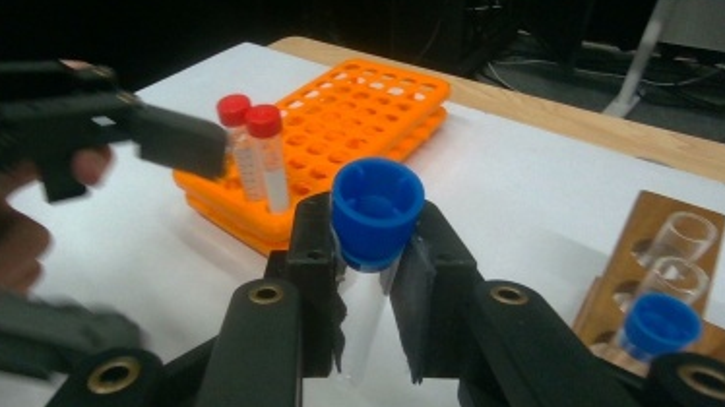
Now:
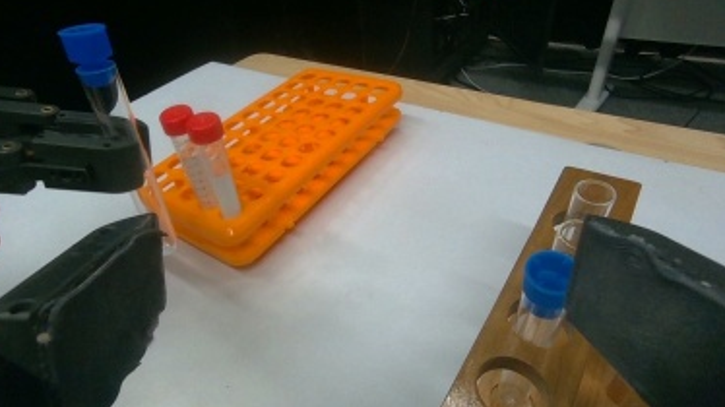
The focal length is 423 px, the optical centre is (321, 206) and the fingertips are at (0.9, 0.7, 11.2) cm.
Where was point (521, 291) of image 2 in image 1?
[616, 327]
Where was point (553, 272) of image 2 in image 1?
[659, 316]
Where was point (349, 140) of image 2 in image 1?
[398, 138]
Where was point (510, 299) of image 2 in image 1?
[595, 330]
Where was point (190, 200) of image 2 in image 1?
[235, 190]
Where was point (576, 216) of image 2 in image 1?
[670, 251]
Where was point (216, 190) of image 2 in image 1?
[266, 184]
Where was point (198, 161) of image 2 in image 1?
[252, 154]
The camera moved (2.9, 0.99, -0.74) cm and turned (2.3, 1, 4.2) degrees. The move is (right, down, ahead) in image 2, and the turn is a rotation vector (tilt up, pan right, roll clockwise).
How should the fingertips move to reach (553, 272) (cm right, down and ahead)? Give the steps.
Same point in image 1: (659, 316)
Lens distortion: small
Without the rotation = (659, 316) rotated by (-2.3, -1, -4.2) degrees = (658, 308)
Disparity in x = 658 − 553 = 105 px
Pixels from centre = 658 − 321 = 337 px
Depth = (focal length × move right − pixels from centre × move ahead) / disparity = (423 × 2.9 − 337 × (-0.74)) / 105 = (1226.7 − (-249.38)) / 105 = 1476.08 / 105 = 14.1 cm
Right of the camera = (x − centre x) × depth / focal length = (553 − 321) × 14.1 / 423 = 7.7 cm
Down from the camera = (y − centre y) × depth / focal length = (272 − 206) × 14.1 / 423 = 2.2 cm
Offset = (right, down, depth) − fingertips = (7.7, 2.2, 14.1) − (0.9, 0.7, 11.2) = (6.8, 1.5, 2.9) cm
Would closing now pinch that exact spot? no
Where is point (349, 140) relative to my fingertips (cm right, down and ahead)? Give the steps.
Same point in image 1: (398, 138)
Lens distortion: small
Without the rotation = (398, 138) rotated by (-2.3, -1, -4.2) degrees = (385, 150)
Disparity in x = 385 − 349 = 36 px
Pixels from centre = 385 − 321 = 64 px
Depth = (focal length × move right − pixels from centre × move ahead) / disparity = (423 × 2.9 − 64 × (-0.74)) / 36 = (1226.7 − (-47.36)) / 36 = 1274.06 / 36 = 35.4 cm
Right of the camera = (x − centre x) × depth / focal length = (349 − 321) × 35.4 / 423 = 2.3 cm
Down from the camera = (y − centre y) × depth / focal length = (140 − 206) × 35.4 / 423 = -5.5 cm
Offset = (right, down, depth) − fingertips = (2.3, -5.5, 35.4) − (0.9, 0.7, 11.2) = (1.4, -6.2, 24.2) cm
Would closing now pinch that exact spot? no
